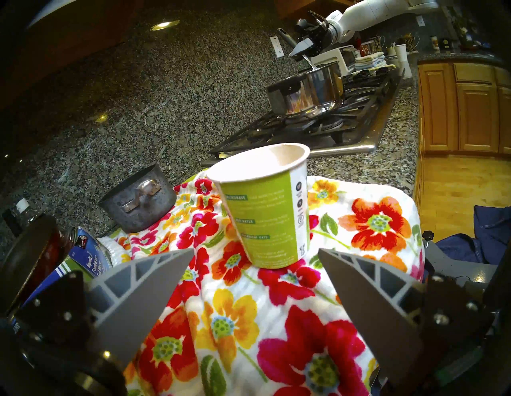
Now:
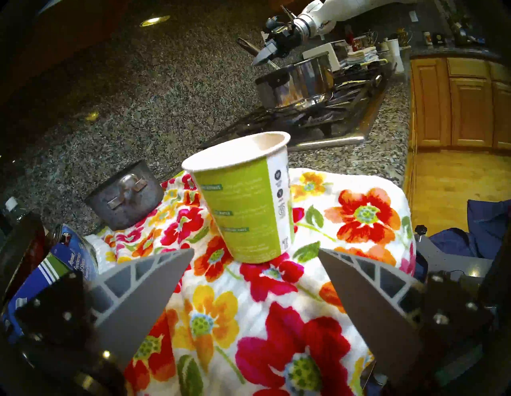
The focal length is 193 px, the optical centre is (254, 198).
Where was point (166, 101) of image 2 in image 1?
[178, 106]
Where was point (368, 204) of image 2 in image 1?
[381, 213]
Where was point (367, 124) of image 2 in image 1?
[377, 132]
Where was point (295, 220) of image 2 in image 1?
[311, 228]
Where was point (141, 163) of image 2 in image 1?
[155, 168]
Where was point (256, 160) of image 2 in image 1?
[280, 173]
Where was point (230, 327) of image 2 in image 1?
[250, 329]
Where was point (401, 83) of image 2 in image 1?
[410, 90]
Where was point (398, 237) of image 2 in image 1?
[408, 245]
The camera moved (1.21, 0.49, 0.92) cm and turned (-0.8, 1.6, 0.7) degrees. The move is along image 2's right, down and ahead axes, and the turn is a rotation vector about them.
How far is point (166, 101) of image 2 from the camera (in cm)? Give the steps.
Same point in image 1: (178, 106)
Lens distortion: too large to triangulate
Depth ≈ 60.1 cm
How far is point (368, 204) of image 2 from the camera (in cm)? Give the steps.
Same point in image 1: (381, 213)
Lens distortion: too large to triangulate
Depth ≈ 17.7 cm
